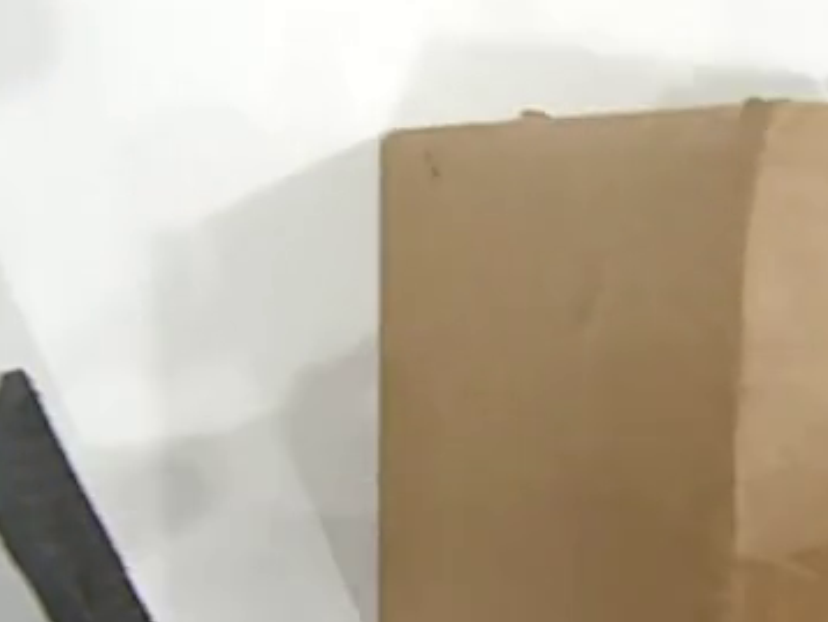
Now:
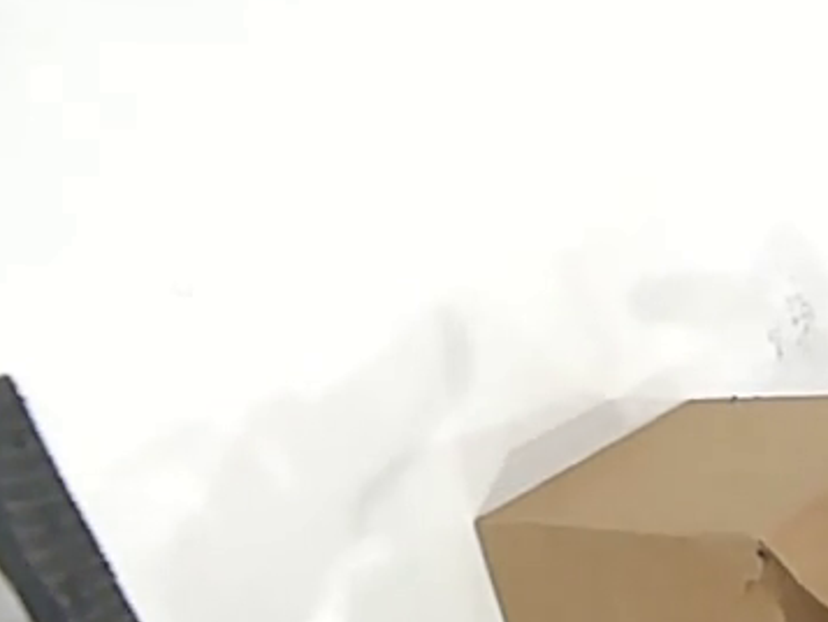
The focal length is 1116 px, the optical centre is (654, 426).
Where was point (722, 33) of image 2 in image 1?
out of view
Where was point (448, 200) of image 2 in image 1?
out of view
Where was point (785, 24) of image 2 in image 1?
out of view
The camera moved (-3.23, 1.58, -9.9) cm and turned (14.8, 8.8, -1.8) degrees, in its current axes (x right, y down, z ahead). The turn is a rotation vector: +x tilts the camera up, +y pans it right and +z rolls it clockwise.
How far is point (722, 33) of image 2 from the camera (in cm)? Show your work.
Same point in image 1: out of view, so can't triangulate
Depth by eye: about 30.7 cm
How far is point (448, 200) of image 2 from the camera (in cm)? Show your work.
Same point in image 1: out of view, so can't triangulate
Depth by eye: about 24.1 cm
